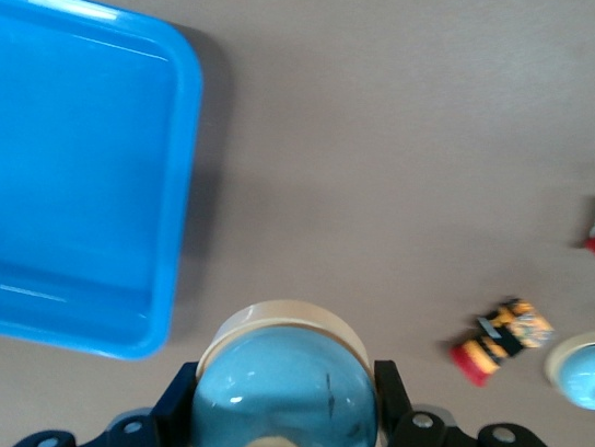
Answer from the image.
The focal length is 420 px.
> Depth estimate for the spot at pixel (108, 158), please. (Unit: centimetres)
32.1 centimetres.
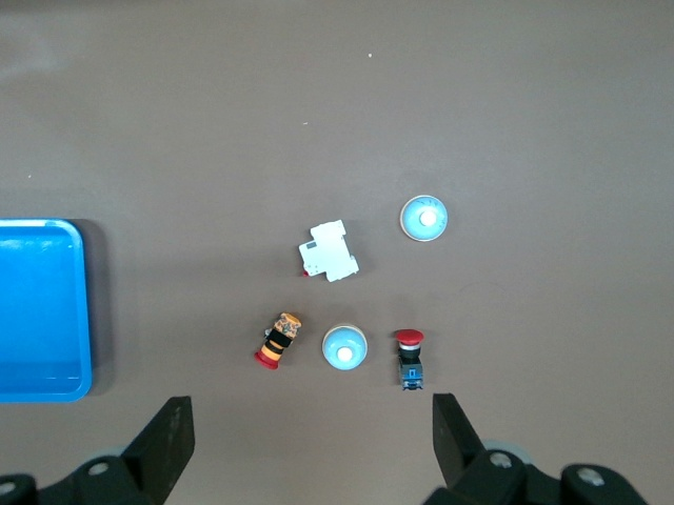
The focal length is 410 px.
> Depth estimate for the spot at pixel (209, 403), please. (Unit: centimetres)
60.7 centimetres.
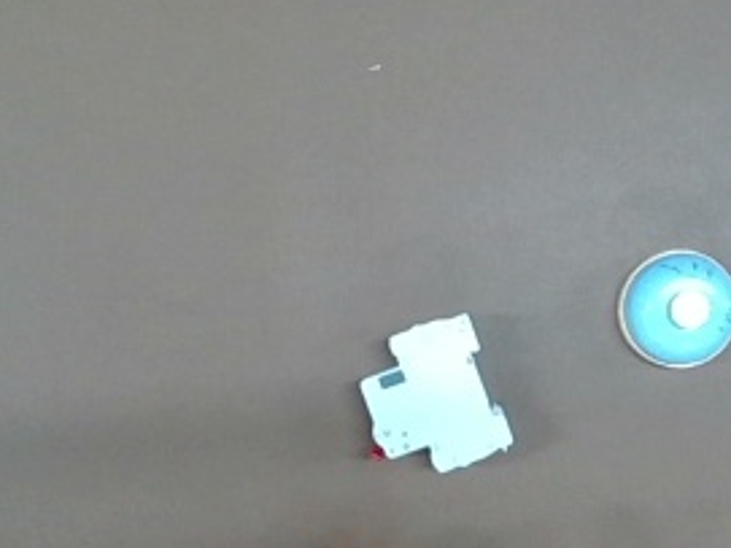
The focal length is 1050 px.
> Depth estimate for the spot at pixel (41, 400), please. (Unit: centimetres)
60.5 centimetres.
